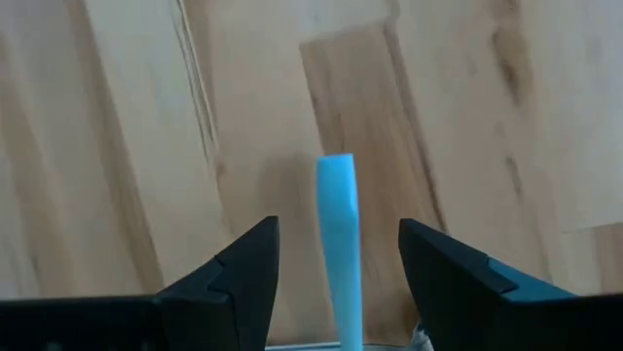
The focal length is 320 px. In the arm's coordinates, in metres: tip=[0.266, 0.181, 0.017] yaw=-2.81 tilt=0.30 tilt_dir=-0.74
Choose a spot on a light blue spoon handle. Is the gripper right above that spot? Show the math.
Light blue spoon handle: pixel (338, 196)
Where the gripper would land: (349, 224)
Gap right in the image ≈ -0.004 m
Gap up in the image ≈ 0.010 m
Image right, in the arm's axes = (cos(yaw), sin(yaw)) = (cos(-2.81), sin(-2.81)) = (-0.946, -0.326)
Image up, in the arm's axes = (-sin(yaw), cos(yaw)) = (0.326, -0.946)
Move = gap right × image right + gap up × image up = -0.004 × (-0.946, -0.326) + 0.010 × (0.326, -0.946) = (0.007, -0.008) m
Goal = tip + move = (0.266, 0.181) + (0.007, -0.008) = (0.273, 0.173) m
Distance to move = √(0.007² + (-0.008)²) = 0.011 m
Lined up (within 0.02 m)? 0.011 < 0.02, so yes
